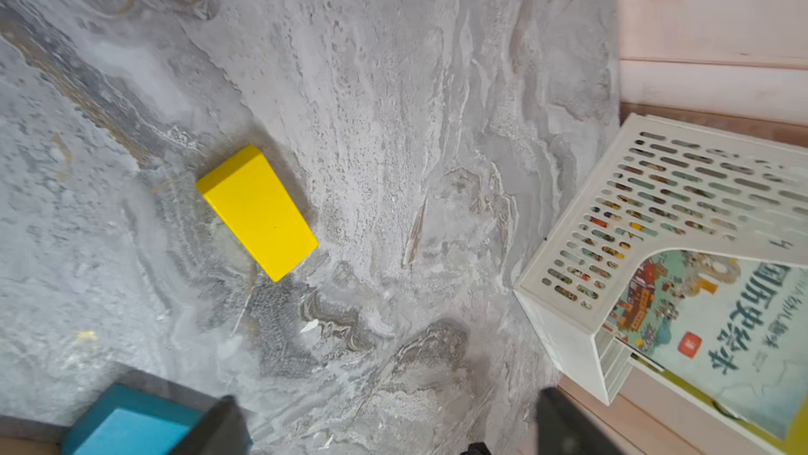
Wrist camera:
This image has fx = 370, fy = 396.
Input: From the camera, how far is the teal block seen at <132, 427>?
[a] 96 mm [b] 55 mm [c] 169 mm [d] 297 mm
Output: c
Input: From the camera, how far is the book?
[a] 1069 mm [b] 346 mm [c] 1879 mm [d] 608 mm
Output: b
Input: From the camera, how far is the yellow block seen at <244, 191>?
[a] 163 mm [b] 107 mm
Output: a
Input: how long the yellow block seen at <244, 191> in real life
[a] 61 mm [b] 37 mm
Output: a
